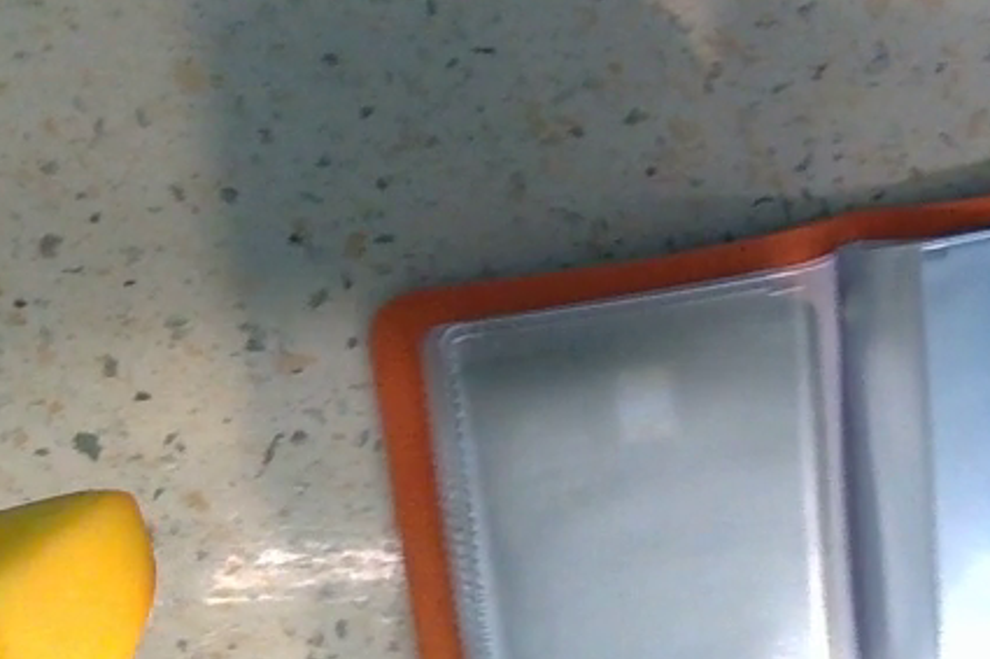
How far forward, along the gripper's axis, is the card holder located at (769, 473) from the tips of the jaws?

approximately 3.9 centimeters

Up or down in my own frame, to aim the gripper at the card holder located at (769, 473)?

down

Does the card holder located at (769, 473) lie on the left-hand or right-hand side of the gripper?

right

